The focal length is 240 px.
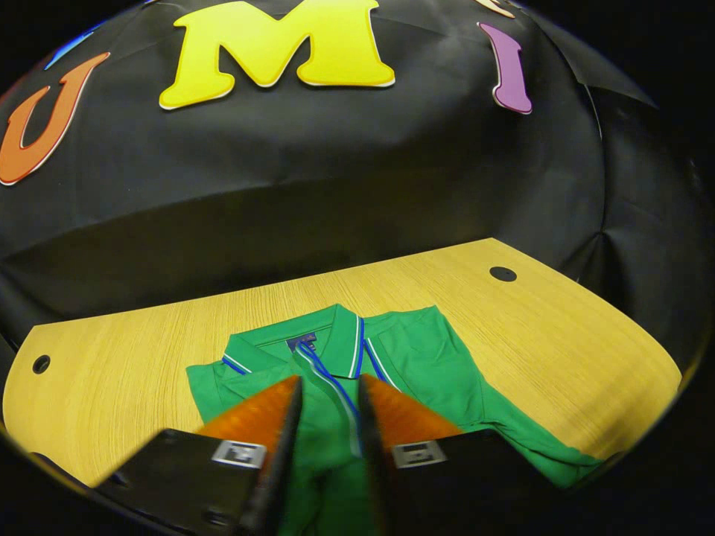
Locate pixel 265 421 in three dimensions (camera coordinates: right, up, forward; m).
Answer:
(-0.039, -0.079, 0.080)

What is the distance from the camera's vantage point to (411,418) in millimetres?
87

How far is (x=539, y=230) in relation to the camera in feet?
1.507

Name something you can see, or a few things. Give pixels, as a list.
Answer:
- table (532, 336)
- shirt (427, 357)

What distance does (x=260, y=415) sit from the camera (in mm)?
86

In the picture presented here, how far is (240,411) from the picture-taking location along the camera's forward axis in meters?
0.087

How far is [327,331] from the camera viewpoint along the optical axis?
0.265 meters

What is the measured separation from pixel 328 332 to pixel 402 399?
165 millimetres

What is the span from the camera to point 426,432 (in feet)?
0.245

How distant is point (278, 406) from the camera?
0.322 ft

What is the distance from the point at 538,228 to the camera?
0.459m

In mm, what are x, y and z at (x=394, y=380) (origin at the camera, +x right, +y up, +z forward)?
(38, -123, 206)

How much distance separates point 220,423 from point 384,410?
0.078m
